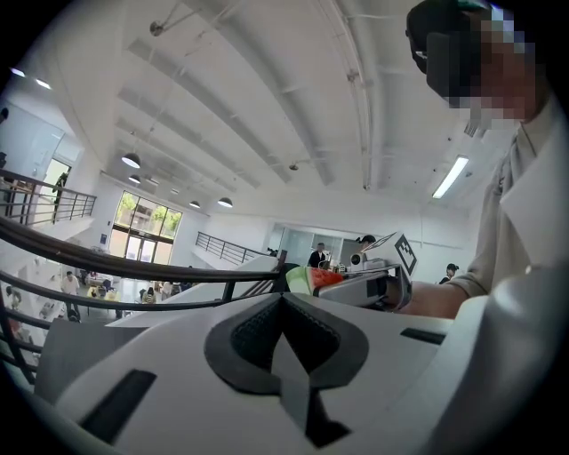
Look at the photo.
Question: Estimate how far from the lens the spot at (x=170, y=214) is. No need to be exact.
Answer: 476 centimetres

Question: Calculate the distance from the spot at (x=322, y=155) to the spot at (x=188, y=218). No need to be exact.
Answer: 572 centimetres

Question: How far does the camera sit from the spot at (x=170, y=239)? No need to be exact.
Answer: 479 centimetres

Question: I'm trying to figure out how much farther back the spot at (x=162, y=203) is than the spot at (x=326, y=183). Any idea? No need to be exact.
Answer: 94 centimetres

Question: Hey, which is nearer the camera, the spot at (x=322, y=155) or the spot at (x=188, y=218)?
Answer: the spot at (x=322, y=155)

Question: What distance separates the spot at (x=326, y=183) from the spot at (x=162, y=203)? No need to be exact.
Answer: 610 centimetres

Question: From the camera, how far is the spot at (x=189, y=295)? No need to be exact.
Answer: 173 centimetres

